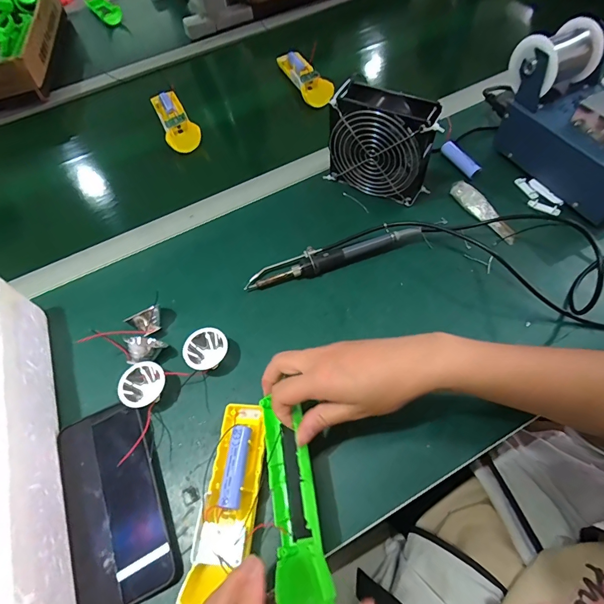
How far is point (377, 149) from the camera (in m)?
0.443
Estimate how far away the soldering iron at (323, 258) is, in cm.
45.7
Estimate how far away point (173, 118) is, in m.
0.610
